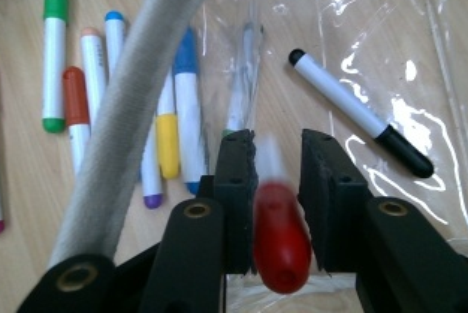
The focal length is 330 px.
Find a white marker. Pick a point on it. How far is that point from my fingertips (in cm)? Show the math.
Where the fingertips would meet: pixel (274, 152), depth ≈ 11.2 cm
White marker: pixel (311, 71), depth ≈ 24.5 cm
Forward = object depth - fingertip depth = 24.5 - 11.2 = 13.3 cm
Right of the fingertips ≈ 3.8 cm
Down from the fingertips ≈ -5.3 cm
Distance = sqrt(forward^2 + right^2 + down^2) = sqrt(13.3^2 + 3.8^2 + (-5.3)^2) = 14.8 cm
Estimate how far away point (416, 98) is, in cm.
25.6
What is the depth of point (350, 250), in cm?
7.5
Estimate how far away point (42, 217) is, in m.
0.240
